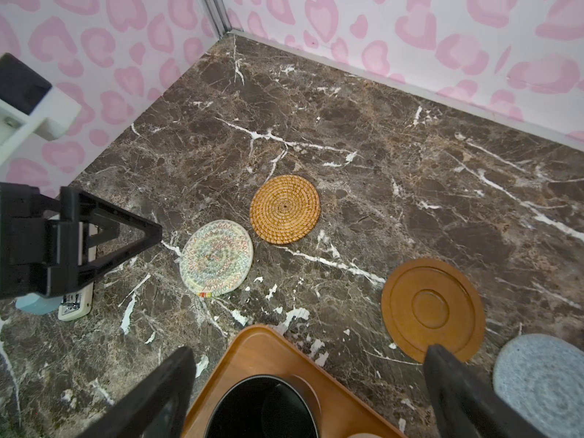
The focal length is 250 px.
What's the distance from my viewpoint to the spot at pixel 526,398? around 8.8 in
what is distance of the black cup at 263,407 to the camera around 10.5 in
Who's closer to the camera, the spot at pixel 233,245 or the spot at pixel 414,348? the spot at pixel 414,348
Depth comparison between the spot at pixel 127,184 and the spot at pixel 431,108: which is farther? the spot at pixel 127,184
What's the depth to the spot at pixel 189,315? around 13.2 in
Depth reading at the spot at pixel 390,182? around 13.8 in
